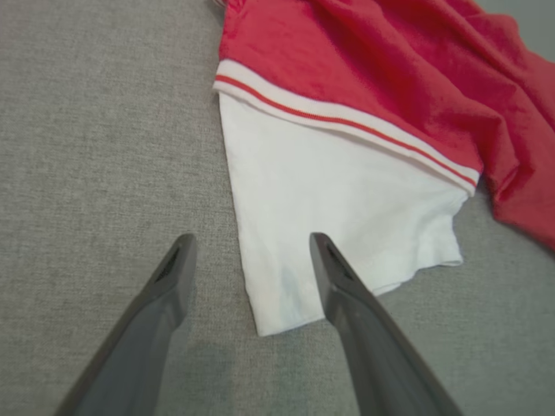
Can you tell how far point (x=264, y=43) is from the camera in meters?
=> 0.164 meters
Could you estimate how far point (x=54, y=198) is from the camera in meters?
=> 0.119 meters
How far does the camera sit from point (x=441, y=151) in meters?
=> 0.170 meters
how far apart point (x=264, y=43) and point (x=107, y=221)
Give it in meters.
=> 0.128 meters
Depth to point (x=330, y=368), please. Give it in meters.
=> 0.132 meters
how far away is point (x=478, y=166) from the camera in this shot
Give it in meters.
=> 0.173 meters
the depth at point (x=107, y=221) in meters?
=> 0.122 meters
